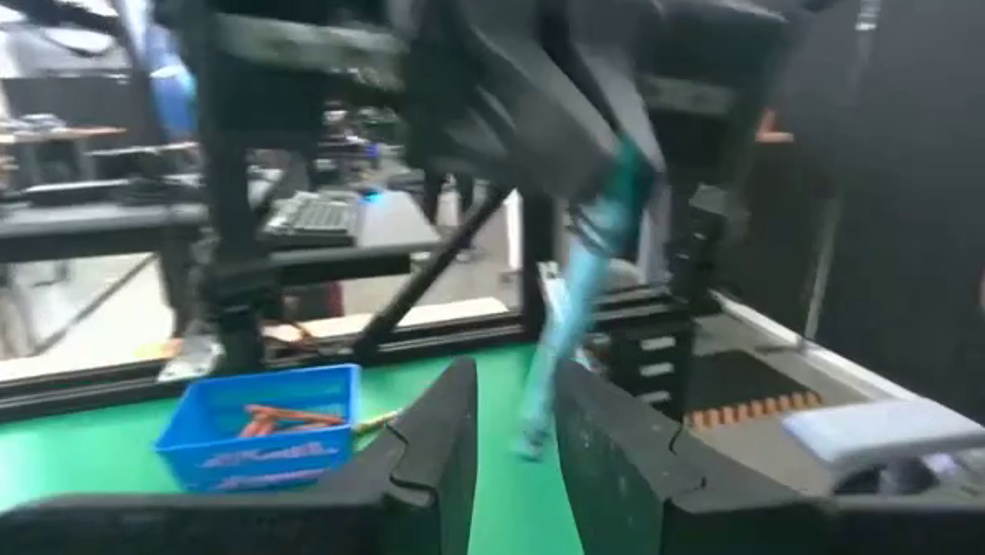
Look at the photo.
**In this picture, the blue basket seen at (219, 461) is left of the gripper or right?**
left

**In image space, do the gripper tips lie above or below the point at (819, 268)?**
below

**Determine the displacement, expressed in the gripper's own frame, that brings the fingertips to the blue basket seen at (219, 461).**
left: 0.204 m, down: 0.210 m, forward: 0.246 m

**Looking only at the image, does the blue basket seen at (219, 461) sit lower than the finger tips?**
yes

